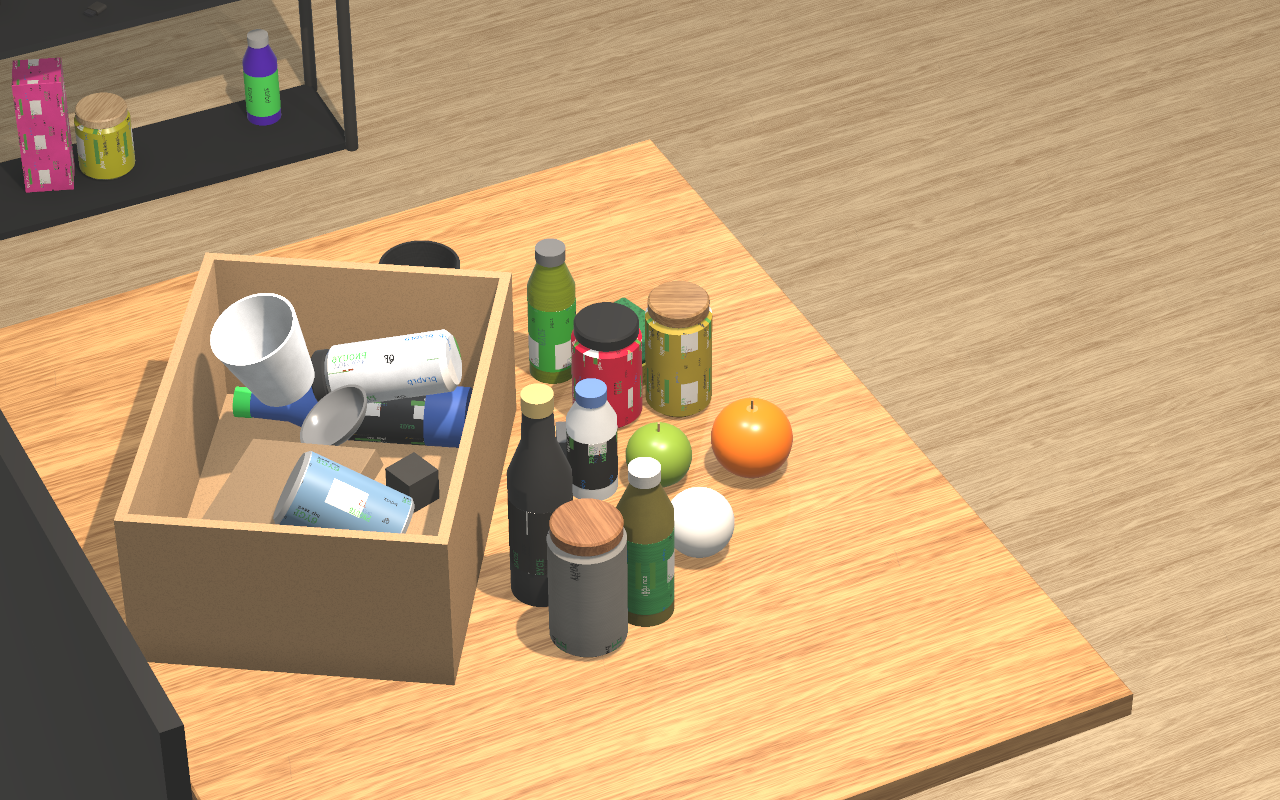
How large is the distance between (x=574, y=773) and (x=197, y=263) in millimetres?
1963

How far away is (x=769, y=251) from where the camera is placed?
516.8 cm

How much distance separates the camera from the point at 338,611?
339.0cm

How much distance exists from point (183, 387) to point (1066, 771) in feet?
4.323

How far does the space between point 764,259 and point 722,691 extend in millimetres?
1793

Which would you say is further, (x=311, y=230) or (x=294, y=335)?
(x=311, y=230)

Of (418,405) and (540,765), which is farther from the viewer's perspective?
(418,405)

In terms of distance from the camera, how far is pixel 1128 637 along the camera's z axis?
455.8cm

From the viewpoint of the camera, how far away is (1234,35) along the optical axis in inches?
219.49

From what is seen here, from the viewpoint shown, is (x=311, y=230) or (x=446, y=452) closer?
(x=446, y=452)

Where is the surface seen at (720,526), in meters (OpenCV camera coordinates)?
(0.075, 0.118, 3.527)

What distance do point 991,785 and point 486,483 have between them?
1.046m

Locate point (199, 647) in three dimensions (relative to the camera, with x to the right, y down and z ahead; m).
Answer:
(-0.401, 0.226, 3.438)

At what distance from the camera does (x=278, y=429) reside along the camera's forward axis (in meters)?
3.713

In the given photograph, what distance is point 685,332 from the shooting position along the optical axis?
3.656 metres

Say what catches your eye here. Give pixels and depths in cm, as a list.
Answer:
- jar (678, 349): 366.7 cm

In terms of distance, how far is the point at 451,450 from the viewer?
368.6 centimetres

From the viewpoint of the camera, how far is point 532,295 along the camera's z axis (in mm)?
3711
